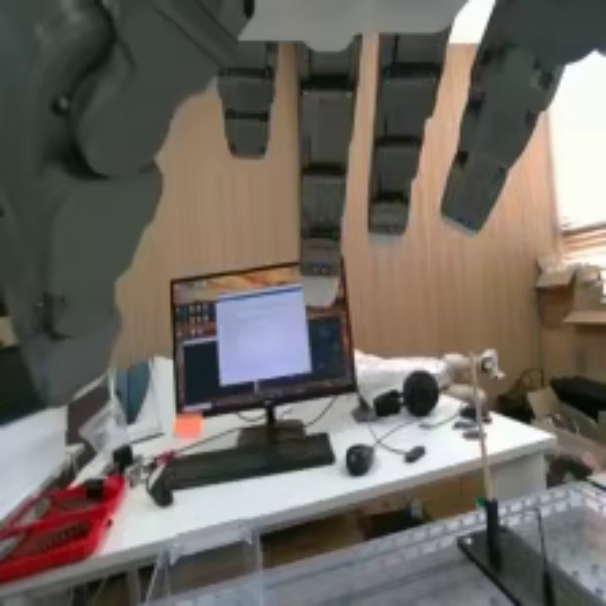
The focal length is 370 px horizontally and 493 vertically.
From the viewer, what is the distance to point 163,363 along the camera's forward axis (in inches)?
86.53

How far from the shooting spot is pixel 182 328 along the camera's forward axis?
43.45 inches

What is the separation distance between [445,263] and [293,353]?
2.200 m

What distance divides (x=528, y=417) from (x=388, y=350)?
116.8cm

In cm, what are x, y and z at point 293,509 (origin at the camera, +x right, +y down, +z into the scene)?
(-2.6, 31.0, 73.0)

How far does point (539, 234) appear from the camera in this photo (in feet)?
10.486

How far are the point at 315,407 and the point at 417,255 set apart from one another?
6.097 ft

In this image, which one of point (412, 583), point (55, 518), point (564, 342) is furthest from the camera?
point (564, 342)

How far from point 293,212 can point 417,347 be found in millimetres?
1238

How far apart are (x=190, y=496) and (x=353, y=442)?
16.79 inches

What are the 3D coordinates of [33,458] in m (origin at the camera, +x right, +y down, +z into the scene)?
(-0.759, 0.329, 1.021)

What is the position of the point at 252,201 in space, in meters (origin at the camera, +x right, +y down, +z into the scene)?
(-0.405, -0.568, 2.793)

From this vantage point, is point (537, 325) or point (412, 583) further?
point (537, 325)

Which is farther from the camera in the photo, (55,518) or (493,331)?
(493,331)

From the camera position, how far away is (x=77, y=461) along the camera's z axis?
4.064 ft

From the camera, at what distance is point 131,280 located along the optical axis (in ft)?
8.479

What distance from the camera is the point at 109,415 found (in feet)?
3.449

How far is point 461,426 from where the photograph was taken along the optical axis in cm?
101.0

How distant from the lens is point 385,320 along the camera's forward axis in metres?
2.788

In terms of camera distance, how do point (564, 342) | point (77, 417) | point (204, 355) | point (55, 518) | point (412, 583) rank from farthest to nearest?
point (564, 342)
point (77, 417)
point (204, 355)
point (55, 518)
point (412, 583)

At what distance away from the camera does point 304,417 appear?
124.5 centimetres

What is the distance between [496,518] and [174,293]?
0.948 meters

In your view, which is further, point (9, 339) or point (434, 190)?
point (434, 190)
